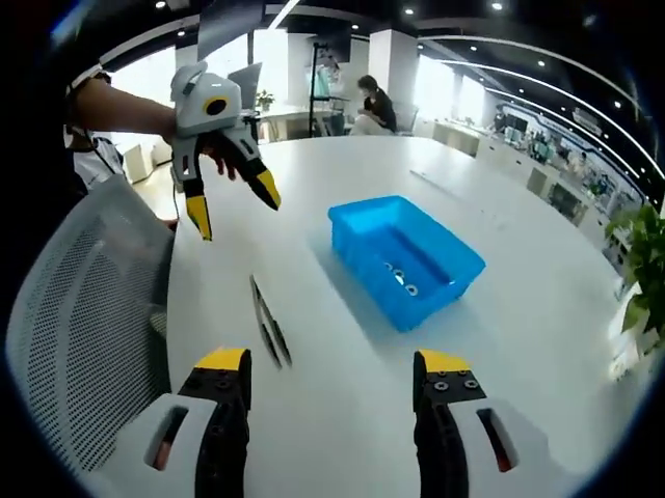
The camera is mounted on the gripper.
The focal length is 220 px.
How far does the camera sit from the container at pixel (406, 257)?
It's about 0.282m away.
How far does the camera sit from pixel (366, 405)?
It's about 0.146m away.
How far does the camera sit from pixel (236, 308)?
It's about 0.212m away.
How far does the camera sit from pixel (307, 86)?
It's about 2.581m away.
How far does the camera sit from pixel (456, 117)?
It's about 3.338m away.
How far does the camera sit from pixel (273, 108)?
It's about 2.483m away.
